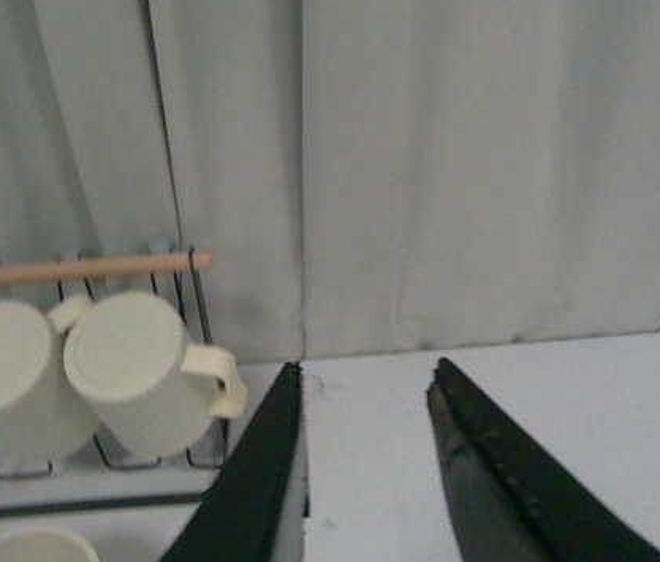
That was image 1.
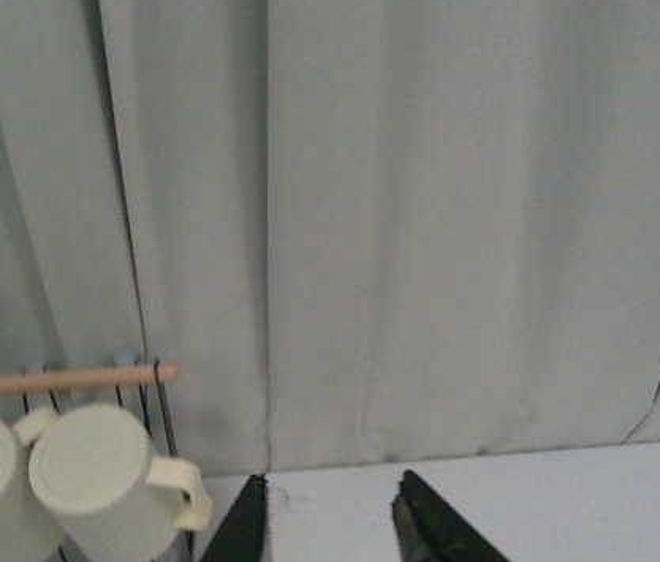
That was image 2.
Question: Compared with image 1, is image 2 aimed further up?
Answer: yes

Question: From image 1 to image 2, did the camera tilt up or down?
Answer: up

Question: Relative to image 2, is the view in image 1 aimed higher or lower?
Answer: lower

